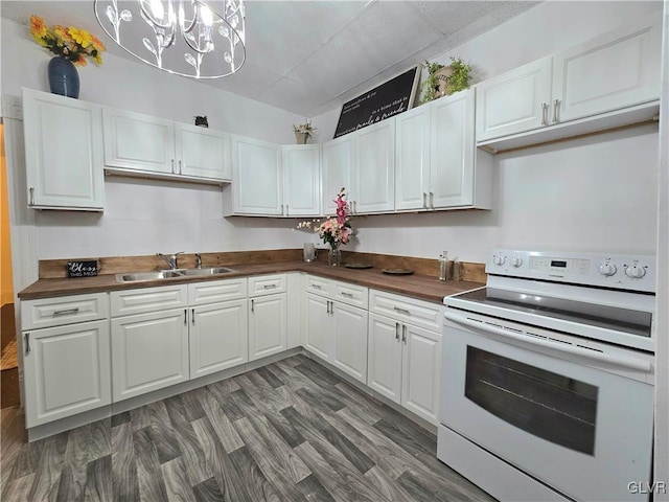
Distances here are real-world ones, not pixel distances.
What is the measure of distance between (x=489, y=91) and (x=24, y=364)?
129 inches

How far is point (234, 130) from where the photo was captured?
3.13 m

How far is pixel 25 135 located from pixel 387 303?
8.74 ft

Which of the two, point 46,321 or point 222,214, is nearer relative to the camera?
point 46,321

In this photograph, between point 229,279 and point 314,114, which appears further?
point 314,114

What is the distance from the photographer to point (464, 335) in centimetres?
153

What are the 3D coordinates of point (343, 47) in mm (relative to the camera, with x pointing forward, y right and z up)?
(2309, 72, 1643)

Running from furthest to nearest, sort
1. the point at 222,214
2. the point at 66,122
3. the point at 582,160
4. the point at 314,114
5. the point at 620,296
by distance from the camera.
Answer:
the point at 314,114
the point at 222,214
the point at 66,122
the point at 582,160
the point at 620,296

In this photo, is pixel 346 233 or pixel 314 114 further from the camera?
pixel 314 114

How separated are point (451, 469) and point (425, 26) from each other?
9.44 feet

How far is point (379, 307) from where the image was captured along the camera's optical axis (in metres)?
2.11

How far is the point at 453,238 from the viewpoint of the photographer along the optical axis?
2.29 meters

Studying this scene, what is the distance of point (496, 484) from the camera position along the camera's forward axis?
4.59 feet

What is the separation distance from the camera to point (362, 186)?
2670 millimetres

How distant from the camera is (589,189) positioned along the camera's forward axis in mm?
1658

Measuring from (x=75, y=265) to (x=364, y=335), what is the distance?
2310 mm

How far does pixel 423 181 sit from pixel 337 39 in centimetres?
128

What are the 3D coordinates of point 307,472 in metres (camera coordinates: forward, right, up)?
(1.56, -0.15, -1.21)

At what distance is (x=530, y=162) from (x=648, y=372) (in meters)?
1.35

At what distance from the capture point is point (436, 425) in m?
1.75

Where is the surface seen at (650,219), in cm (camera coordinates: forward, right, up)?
(146, 162, 16)

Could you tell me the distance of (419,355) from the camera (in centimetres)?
186

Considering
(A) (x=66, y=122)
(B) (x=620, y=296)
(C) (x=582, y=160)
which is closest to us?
(B) (x=620, y=296)
